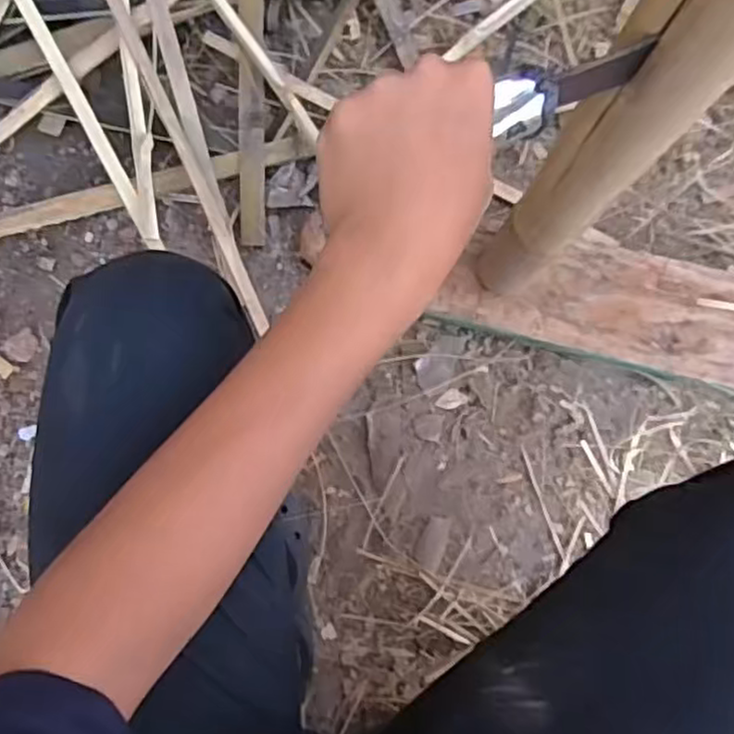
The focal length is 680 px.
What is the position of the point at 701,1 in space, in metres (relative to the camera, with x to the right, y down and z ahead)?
(0.148, -0.167, 0.361)

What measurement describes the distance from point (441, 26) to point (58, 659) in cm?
79.7

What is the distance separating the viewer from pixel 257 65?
2.438 feet

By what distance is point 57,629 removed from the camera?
0.259m

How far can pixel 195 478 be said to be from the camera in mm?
287

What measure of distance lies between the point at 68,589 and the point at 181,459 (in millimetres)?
75

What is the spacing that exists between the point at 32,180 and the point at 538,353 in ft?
2.033

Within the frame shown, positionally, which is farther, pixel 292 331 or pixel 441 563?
pixel 441 563

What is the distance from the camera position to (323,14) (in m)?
0.849

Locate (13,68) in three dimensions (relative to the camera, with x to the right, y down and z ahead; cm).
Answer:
(-41.1, -34.1, 74.7)

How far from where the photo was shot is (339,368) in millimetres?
304

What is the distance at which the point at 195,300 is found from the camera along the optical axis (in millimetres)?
362

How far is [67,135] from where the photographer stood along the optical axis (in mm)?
773

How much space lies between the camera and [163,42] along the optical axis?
0.726 m

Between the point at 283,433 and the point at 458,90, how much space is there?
0.175m

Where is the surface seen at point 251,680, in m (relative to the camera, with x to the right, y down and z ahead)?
(-0.075, 0.197, 0.403)

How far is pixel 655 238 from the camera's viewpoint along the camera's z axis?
0.816 meters

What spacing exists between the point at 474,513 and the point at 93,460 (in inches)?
19.32

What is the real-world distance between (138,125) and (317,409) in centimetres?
53.6
